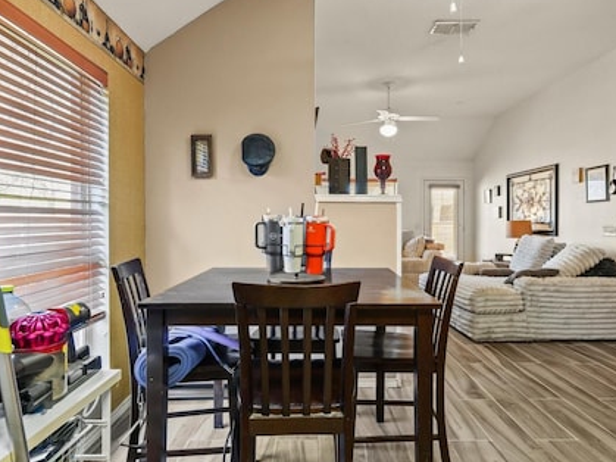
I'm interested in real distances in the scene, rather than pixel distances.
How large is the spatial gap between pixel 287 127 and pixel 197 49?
0.82 metres

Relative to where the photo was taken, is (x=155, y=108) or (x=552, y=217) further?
(x=552, y=217)

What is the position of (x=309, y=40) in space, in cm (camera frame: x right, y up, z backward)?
(1, 134, -336)

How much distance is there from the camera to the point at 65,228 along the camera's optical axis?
7.57 feet

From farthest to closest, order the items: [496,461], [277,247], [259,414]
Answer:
[496,461]
[277,247]
[259,414]

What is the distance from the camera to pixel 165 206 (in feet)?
11.0

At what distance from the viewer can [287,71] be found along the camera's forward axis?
334 cm

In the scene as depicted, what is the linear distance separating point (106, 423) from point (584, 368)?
3645mm

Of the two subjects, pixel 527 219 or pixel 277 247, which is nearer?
pixel 277 247

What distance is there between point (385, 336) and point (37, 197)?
167 centimetres

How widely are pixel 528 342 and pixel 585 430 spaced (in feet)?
6.82

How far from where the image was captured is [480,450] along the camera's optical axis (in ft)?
7.89

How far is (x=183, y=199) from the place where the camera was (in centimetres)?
336

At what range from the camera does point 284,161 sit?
11.0 ft

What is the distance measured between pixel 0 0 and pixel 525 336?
4.66 metres

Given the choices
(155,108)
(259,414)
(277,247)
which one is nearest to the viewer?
(259,414)

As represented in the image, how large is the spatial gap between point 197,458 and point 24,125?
1713 millimetres

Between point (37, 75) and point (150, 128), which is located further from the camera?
point (150, 128)

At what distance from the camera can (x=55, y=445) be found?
4.80 ft

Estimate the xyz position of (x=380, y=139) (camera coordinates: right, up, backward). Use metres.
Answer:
(1.39, 1.77, -9.19)

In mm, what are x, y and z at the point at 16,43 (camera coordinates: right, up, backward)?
(-1138, 735, -1889)

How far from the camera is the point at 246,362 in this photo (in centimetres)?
149

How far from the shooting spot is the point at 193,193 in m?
3.36
